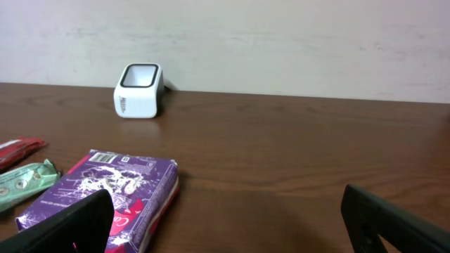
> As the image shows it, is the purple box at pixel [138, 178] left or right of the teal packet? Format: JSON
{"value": "right"}
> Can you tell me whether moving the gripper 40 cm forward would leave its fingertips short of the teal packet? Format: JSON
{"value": false}
